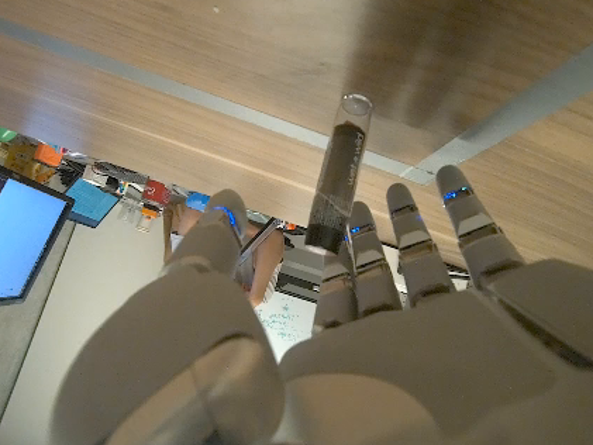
Prompt: In the actual world, pixel (313, 279) is how far from pixel (524, 57)?
Response: about 80.2 inches

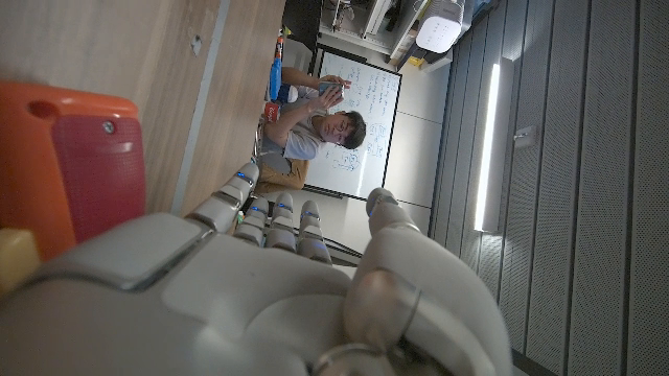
Prompt: In the actual world, pixel (433, 72) is how far from pixel (150, 171)?
Response: about 115.2 inches

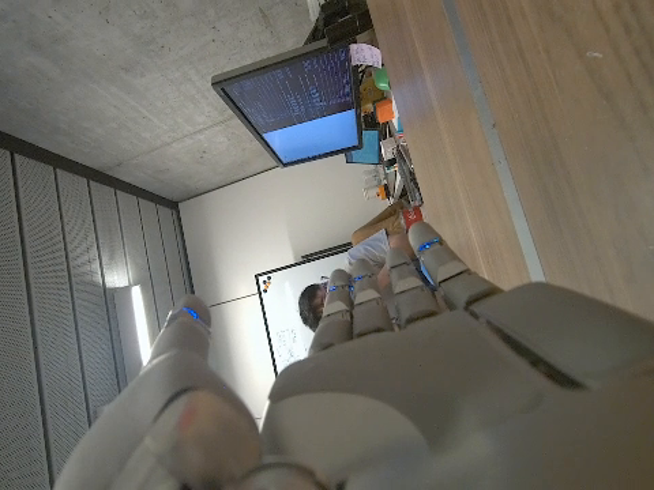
Prompt: In the actual world, pixel (619, 279) is how far from pixel (164, 51)?
Response: about 57.7 inches

